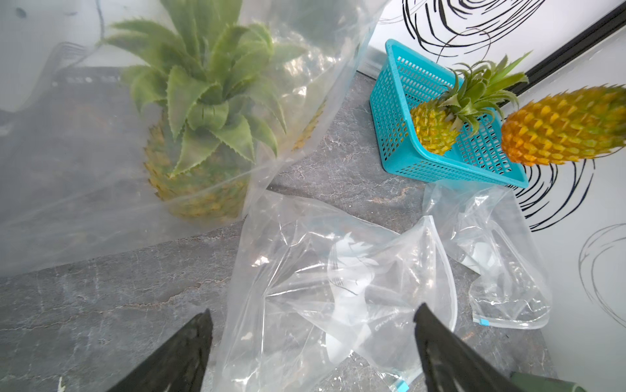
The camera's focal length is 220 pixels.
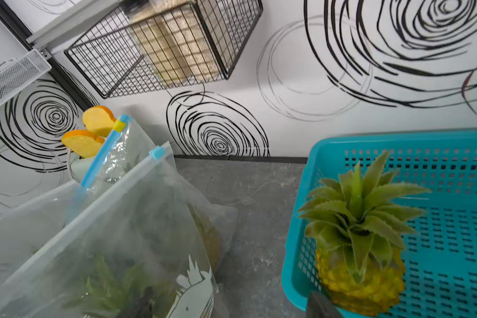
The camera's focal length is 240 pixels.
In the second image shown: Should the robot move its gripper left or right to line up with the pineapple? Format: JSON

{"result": "right"}

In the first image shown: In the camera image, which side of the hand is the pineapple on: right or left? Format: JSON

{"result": "right"}

